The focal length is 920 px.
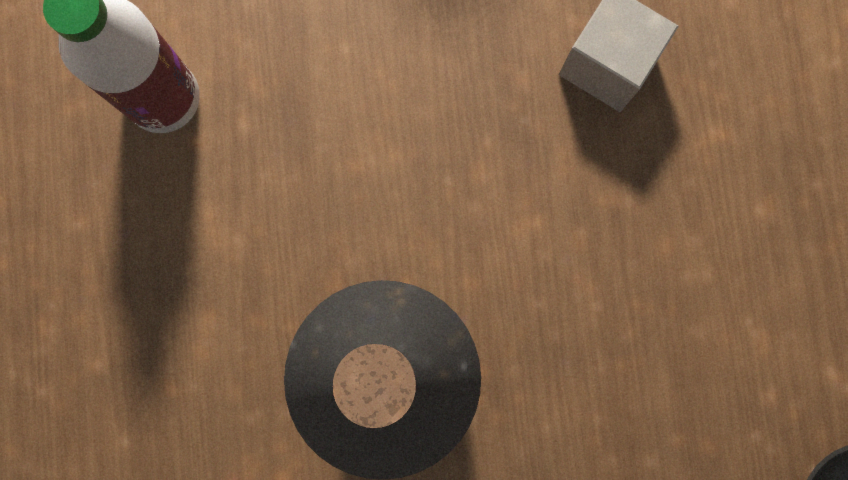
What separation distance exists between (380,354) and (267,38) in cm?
39.6

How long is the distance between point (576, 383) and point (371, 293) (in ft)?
0.922

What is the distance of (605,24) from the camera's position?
0.608 m

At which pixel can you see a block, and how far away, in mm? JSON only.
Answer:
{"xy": [617, 51], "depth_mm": 606}

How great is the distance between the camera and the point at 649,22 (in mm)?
608

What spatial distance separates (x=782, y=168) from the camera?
0.660m

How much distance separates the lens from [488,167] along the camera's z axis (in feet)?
2.162

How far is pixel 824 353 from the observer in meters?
0.645

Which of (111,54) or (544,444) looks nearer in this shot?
(111,54)

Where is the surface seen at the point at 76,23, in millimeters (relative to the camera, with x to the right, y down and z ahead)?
(-184, -115, 489)

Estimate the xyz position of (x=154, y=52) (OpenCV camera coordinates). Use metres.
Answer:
(-0.161, -0.112, 0.552)

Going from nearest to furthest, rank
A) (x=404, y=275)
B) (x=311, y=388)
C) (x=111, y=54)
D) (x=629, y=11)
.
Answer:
(x=311, y=388)
(x=111, y=54)
(x=629, y=11)
(x=404, y=275)

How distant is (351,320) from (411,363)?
0.042m

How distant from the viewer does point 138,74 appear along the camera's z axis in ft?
1.790

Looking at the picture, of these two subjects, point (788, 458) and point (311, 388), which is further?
point (788, 458)

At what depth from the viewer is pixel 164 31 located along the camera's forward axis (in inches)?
26.35

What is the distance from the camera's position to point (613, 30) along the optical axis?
0.607 meters

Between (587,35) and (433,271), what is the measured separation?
0.191m
